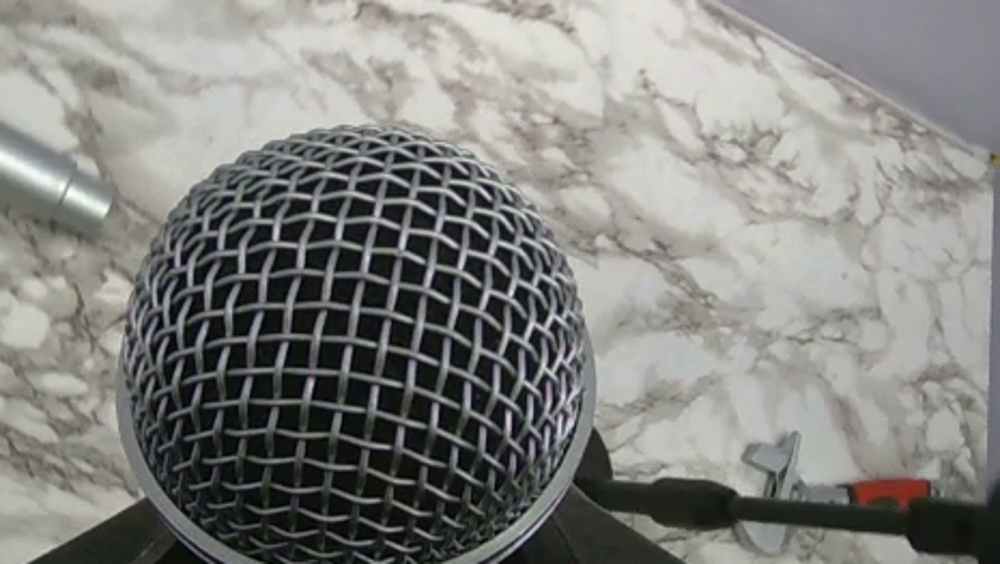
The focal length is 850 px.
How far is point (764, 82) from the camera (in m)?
0.66
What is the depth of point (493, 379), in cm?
8.5
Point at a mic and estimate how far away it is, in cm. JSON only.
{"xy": [360, 388], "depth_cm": 8.1}
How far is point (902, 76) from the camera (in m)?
0.72
